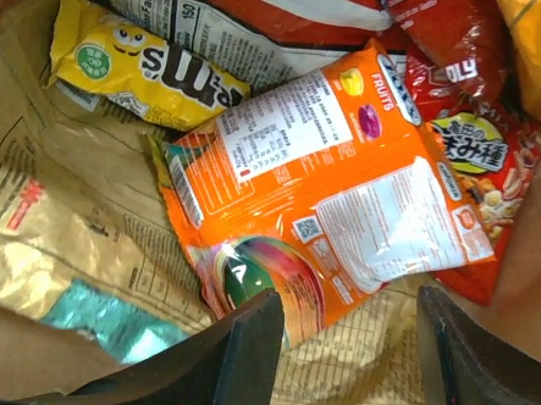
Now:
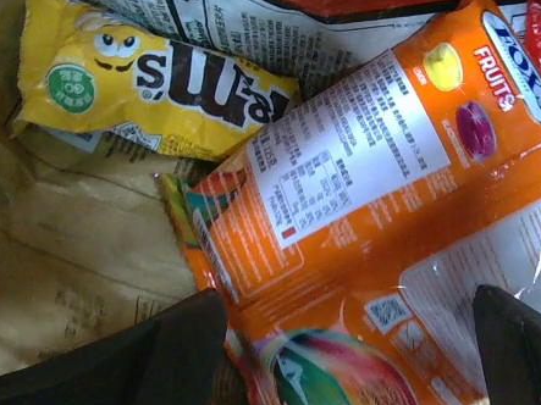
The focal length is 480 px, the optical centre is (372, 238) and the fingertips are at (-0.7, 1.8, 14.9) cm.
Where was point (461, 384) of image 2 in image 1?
[352, 284]
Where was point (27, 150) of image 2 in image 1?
[51, 100]
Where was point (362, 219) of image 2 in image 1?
[295, 167]
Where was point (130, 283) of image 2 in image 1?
[119, 204]
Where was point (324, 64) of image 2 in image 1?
[271, 74]
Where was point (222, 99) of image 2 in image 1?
[199, 86]
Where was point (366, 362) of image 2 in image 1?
[291, 262]
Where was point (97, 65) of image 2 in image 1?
[114, 49]
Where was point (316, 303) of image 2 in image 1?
[260, 218]
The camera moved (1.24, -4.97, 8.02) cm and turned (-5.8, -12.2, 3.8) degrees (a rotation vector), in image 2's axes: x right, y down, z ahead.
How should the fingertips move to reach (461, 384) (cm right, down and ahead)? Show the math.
Match in image 1: (352, 284)
Lens distortion: small
Corrected for the turn = (352, 284) rotated by (5.8, 12.2, -3.8) degrees = (456, 233)
Disparity in y = 233 - 384 = -151 px
Pixels from centre = 233 - 238 = -5 px
Depth = (focal length × move down - pixels from centre × move ahead) / disparity = (480 × (-4.97) - (-5) × 8.02) / (-151) = (-2385.6 - (-40.1)) / (-151) = -2345.5 / (-151) = 15.5 cm
Right of the camera = (x - centre x) × depth / focal length = (461 - 372) × 15.5 / 480 = 2.9 cm
Down from the camera = (y - centre y) × depth / focal length = (384 - 238) × 15.5 / 480 = 4.7 cm
Offset = (right, down, depth) - fingertips = (2.9, 4.7, 15.5) - (-0.7, 1.8, 14.9) = (3.6, 2.9, 0.6) cm
Is that point where the fingertips would close? no
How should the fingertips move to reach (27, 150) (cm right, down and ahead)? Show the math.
Match in image 1: (51, 100)
Lens distortion: small
Corrected for the turn = (51, 100) rotated by (5.8, 12.2, -3.8) degrees = (166, 81)
Disparity in x = 166 - 27 = 139 px
Pixels from centre = 166 - 372 = -206 px
Depth = (focal length × move right - pixels from centre × move ahead) / disparity = (480 × 1.24 - (-206) × 8.02) / 139 = (595.2 - (-1652.12)) / 139 = 2247.32 / 139 = 16.2 cm
Right of the camera = (x - centre x) × depth / focal length = (27 - 372) × 16.2 / 480 = -11.6 cm
Down from the camera = (y - centre y) × depth / focal length = (150 - 238) × 16.2 / 480 = -3.0 cm
Offset = (right, down, depth) - fingertips = (-11.6, -3.0, 16.2) - (-0.7, 1.8, 14.9) = (-10.9, -4.8, 1.3) cm
Is that point where the fingertips would close? no
